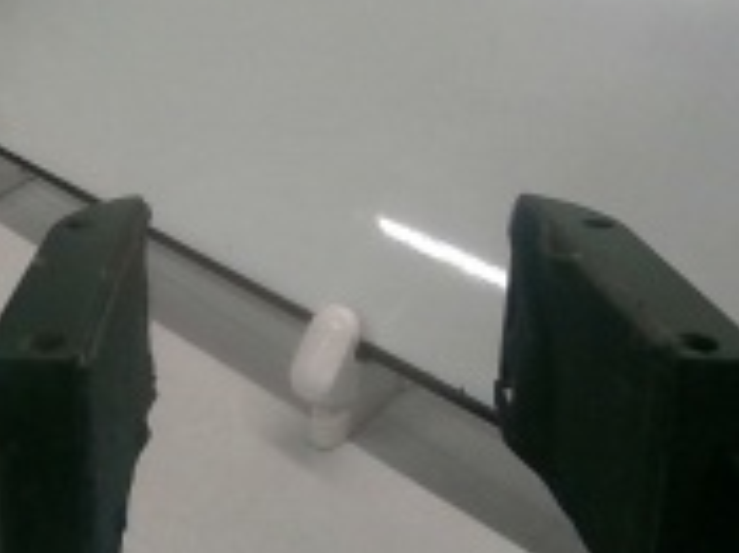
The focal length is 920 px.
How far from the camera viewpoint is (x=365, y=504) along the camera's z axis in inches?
8.46

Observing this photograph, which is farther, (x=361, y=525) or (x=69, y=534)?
(x=361, y=525)

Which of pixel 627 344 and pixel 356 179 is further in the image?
pixel 356 179

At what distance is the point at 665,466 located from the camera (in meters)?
0.078

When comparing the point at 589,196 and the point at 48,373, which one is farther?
the point at 589,196

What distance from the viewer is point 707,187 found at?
0.589 ft

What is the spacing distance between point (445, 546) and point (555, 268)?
0.417 feet

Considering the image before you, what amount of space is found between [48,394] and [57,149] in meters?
0.224

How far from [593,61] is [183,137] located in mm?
112

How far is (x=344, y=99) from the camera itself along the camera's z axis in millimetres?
223

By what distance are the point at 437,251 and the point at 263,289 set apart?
0.048m

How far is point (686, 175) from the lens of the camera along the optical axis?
18.2 centimetres

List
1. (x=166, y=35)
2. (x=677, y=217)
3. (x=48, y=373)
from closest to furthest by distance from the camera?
(x=48, y=373) → (x=677, y=217) → (x=166, y=35)

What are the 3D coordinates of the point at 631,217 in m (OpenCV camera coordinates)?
(0.050, -0.012, 0.186)

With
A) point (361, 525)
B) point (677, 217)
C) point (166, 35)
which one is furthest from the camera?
point (166, 35)

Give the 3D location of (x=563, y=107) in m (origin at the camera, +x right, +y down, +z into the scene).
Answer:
(0.039, -0.035, 0.194)

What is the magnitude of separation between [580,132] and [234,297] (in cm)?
11.9

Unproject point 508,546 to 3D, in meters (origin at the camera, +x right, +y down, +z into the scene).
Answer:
(0.029, 0.058, 0.206)

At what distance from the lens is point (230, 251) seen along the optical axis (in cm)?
23.7

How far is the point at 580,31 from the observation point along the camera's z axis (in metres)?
0.194

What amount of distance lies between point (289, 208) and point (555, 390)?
0.141 metres

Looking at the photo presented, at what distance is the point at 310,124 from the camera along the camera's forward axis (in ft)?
0.746

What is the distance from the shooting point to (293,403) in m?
0.239
